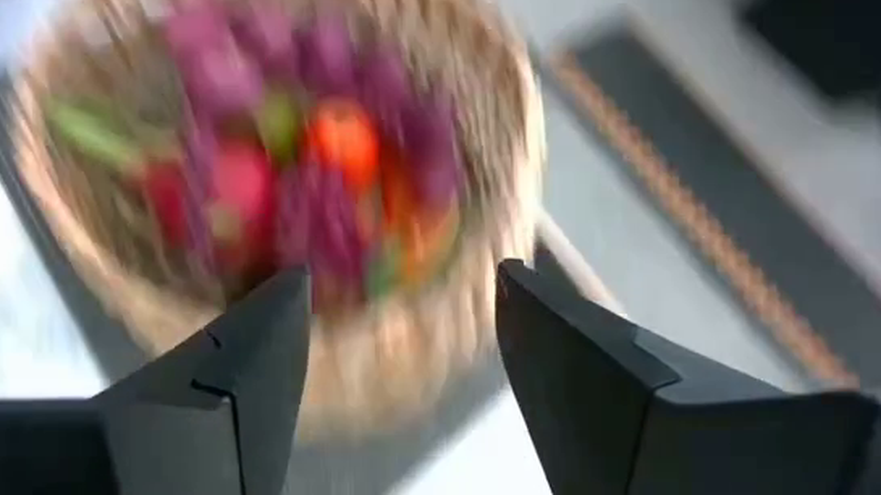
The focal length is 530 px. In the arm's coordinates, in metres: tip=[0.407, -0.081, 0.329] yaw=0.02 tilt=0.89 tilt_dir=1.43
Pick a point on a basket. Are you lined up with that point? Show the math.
Basket: pixel (388, 351)
Spot straight below the gripper: (294, 438)
Gap right in the image: about 0.025 m
Gap up in the image: about 0.018 m
Image right, in the arm's axes = (cos(yaw), sin(yaw)) = (cos(0.02), sin(0.02)) = (1.000, 0.020)
Image up, in the arm's axes = (-sin(yaw), cos(yaw)) = (-0.020, 1.000)
Move = gap right * image right + gap up * image up = 0.025 * (1.000, 0.020) + 0.018 * (-0.020, 1.000) = (0.025, 0.018) m
Target = tip + move = (0.407, -0.081) + (0.025, 0.018) = (0.432, -0.063) m
Length of the move = sqrt(0.025^2 + 0.018^2) = 0.031 m
Lined up (within 0.02 m)? 0.031 >= 0.02, so no
